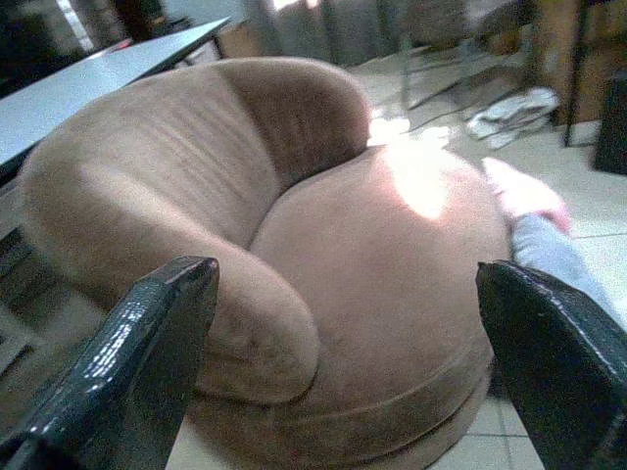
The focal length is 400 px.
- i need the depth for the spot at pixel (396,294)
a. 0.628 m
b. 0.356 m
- a. 0.628 m
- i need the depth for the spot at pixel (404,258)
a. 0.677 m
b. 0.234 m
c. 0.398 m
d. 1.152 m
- a. 0.677 m
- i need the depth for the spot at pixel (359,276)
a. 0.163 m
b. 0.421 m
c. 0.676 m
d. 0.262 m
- c. 0.676 m
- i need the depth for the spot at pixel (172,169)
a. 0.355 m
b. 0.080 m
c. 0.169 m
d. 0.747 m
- d. 0.747 m
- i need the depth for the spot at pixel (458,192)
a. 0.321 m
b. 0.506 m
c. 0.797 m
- c. 0.797 m
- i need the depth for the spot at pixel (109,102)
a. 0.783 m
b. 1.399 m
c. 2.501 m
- a. 0.783 m
